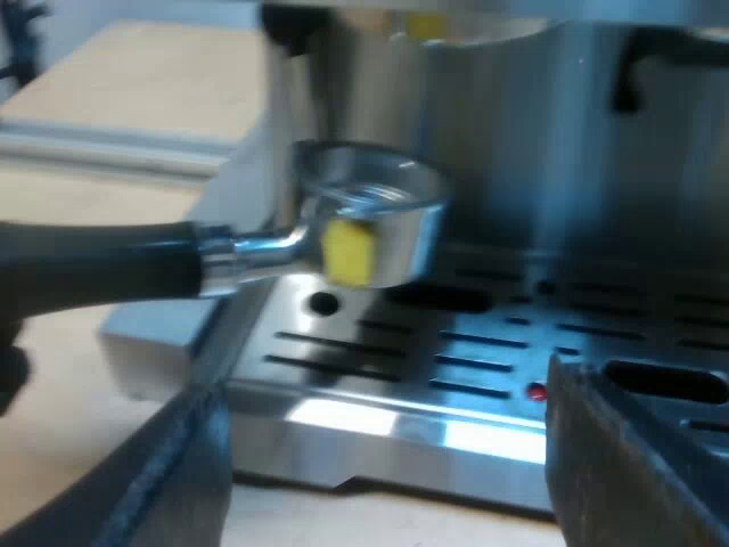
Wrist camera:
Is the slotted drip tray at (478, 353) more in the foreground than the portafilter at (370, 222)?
nope
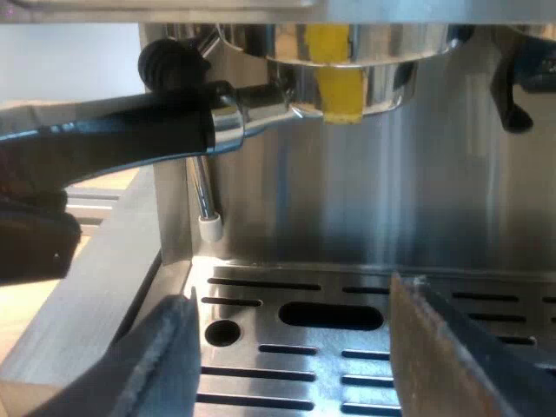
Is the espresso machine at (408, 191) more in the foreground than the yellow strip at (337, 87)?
nope
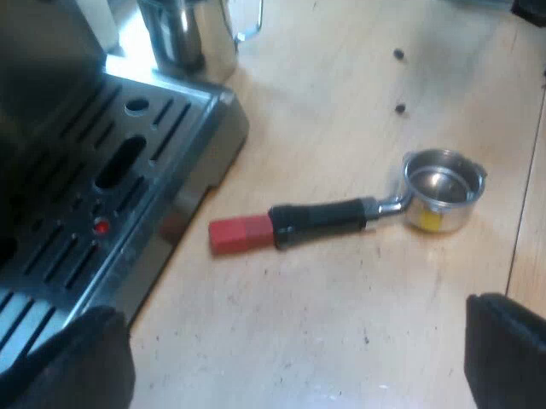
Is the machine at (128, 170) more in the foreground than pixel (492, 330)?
nope
